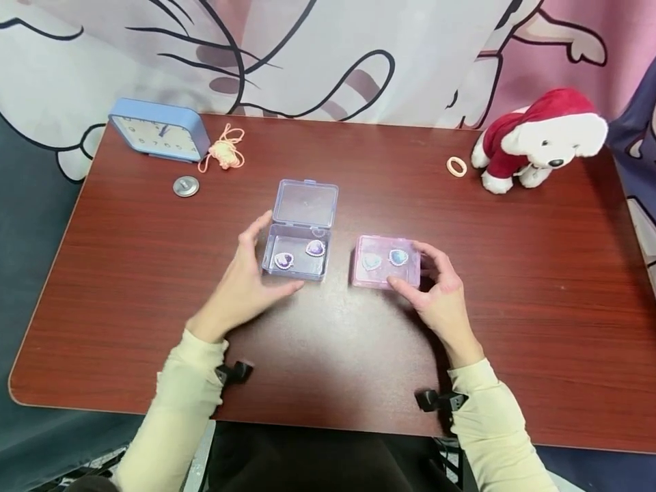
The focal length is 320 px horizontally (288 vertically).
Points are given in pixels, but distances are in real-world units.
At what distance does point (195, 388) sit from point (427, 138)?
2.042 feet

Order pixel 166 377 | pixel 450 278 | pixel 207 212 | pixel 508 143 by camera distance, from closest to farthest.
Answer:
pixel 166 377 → pixel 450 278 → pixel 508 143 → pixel 207 212

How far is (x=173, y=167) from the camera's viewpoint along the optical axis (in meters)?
0.59

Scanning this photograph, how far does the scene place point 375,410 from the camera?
0.46 metres

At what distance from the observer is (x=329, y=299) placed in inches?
20.45

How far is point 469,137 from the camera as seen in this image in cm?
65.6

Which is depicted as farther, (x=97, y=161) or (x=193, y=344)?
(x=97, y=161)

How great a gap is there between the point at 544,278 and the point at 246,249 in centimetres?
49.3

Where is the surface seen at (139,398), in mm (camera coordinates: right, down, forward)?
(-271, 244, 443)

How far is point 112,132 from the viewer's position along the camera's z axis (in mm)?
618

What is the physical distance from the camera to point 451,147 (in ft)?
2.11

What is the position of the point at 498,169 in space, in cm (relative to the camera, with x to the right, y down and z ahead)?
(29.3, -14.7, 56.6)

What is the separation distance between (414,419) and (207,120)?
0.70 metres

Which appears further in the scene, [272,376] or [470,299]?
[470,299]

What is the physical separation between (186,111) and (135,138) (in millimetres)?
132

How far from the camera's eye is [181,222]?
0.56 metres

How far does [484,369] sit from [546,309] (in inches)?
7.90

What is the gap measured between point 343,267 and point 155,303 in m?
0.31

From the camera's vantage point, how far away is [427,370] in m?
0.49

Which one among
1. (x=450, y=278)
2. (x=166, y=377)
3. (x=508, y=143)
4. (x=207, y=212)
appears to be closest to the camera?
(x=166, y=377)

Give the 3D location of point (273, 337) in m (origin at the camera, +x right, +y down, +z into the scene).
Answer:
(-0.086, 0.158, 0.492)

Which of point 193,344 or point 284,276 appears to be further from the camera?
point 284,276

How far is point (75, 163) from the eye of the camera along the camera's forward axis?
56.8 cm
